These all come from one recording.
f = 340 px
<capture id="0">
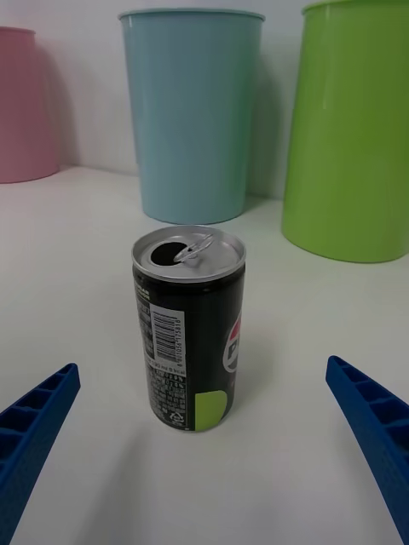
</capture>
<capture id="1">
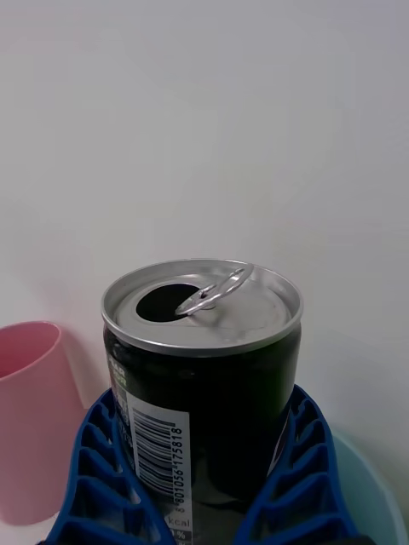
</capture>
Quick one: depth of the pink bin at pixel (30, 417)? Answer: 15.9 inches.
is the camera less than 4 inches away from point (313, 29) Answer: No.
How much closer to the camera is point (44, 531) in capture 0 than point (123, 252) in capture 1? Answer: 7.1 inches.
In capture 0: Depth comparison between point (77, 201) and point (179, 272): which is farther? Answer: Point (77, 201).
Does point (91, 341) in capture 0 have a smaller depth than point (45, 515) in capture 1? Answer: Yes.
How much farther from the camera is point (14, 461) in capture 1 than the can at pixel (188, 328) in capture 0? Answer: 10.3 inches.
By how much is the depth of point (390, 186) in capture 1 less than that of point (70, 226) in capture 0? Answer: 10.2 inches.
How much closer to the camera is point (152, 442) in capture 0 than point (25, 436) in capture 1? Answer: 8.8 inches.
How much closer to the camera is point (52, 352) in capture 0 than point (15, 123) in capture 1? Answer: 4.7 inches.
